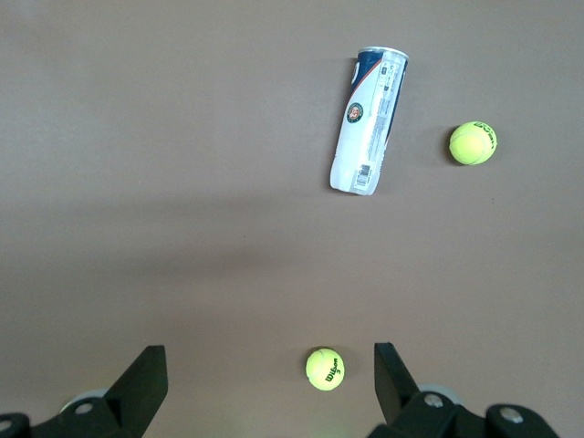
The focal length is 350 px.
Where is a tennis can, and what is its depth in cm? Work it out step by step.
Location: (370, 121)
Endpoints: (349, 192), (385, 47)
Span in pixels = sqrt((385 - 349)^2 + (192 - 47)^2) = 149 px
Physical span ≈ 21.2 cm
Distance = focal length * physical span / span in pixels = 350 * 21.2 / 149 = 49.8 cm
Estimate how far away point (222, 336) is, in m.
0.650
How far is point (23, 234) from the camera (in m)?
0.609
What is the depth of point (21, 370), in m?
0.658
